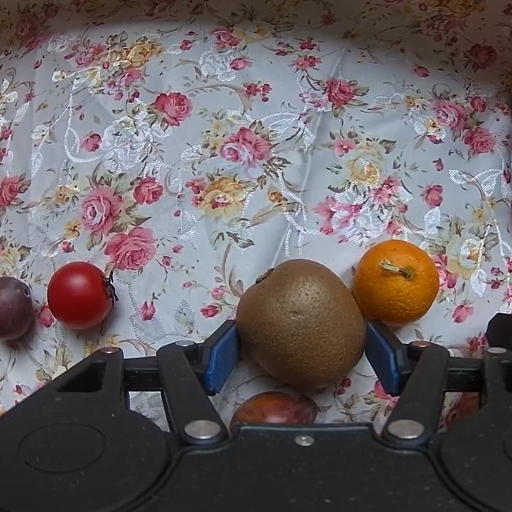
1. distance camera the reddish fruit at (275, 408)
approximately 14.0 centimetres
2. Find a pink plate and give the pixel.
not in frame
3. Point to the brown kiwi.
(301, 323)
